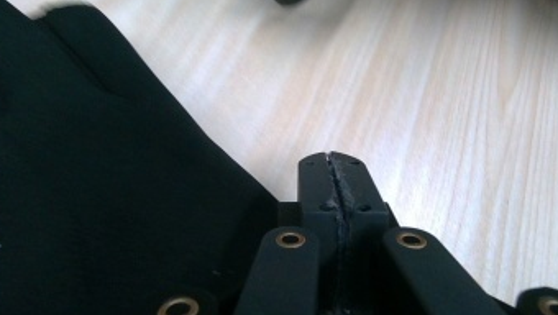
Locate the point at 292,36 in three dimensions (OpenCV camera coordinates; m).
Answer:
(0.007, -0.055, 0.164)

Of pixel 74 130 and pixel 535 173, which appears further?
pixel 535 173

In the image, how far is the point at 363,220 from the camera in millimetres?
77

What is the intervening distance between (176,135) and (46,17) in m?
0.07

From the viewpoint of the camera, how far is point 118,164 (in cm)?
10.4

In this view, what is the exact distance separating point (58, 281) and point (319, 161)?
0.07 m

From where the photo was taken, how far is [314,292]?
0.06 meters

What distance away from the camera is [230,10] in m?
0.16

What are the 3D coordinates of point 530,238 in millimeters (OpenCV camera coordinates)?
(102, 33, 138)

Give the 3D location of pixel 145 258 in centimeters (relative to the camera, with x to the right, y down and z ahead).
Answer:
(-3.4, 2.6, 9.4)

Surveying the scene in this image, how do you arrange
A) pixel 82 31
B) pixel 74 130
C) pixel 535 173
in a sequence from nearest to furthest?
pixel 74 130
pixel 82 31
pixel 535 173

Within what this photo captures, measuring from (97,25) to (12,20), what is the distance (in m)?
0.03

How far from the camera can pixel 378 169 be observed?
0.14m

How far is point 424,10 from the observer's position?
0.19 m

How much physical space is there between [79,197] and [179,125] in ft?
0.12

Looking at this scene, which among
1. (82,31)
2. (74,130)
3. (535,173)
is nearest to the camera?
(74,130)

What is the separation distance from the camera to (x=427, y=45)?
17.6cm

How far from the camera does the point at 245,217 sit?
0.337ft

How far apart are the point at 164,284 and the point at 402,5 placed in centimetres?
17.5

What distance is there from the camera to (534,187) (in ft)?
0.49

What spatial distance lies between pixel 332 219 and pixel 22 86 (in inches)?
3.97

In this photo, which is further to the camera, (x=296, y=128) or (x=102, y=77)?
(x=296, y=128)

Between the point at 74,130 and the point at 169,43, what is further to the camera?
the point at 169,43
